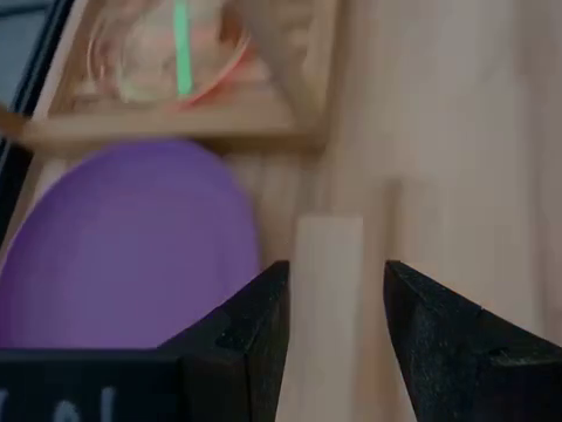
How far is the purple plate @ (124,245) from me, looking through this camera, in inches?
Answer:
11
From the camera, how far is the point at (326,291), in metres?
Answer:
0.22
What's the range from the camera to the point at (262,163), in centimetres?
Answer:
27
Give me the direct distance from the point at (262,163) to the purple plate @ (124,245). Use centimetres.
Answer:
12
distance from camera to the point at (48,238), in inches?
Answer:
12
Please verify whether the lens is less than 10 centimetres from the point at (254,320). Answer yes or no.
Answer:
yes
